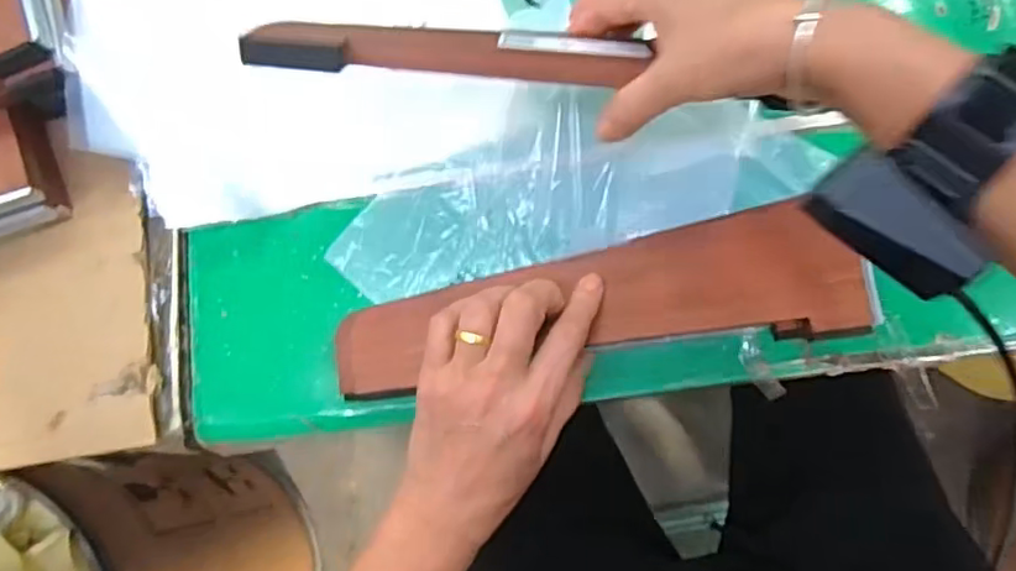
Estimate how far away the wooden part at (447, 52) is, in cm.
37.6
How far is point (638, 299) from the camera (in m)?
0.41
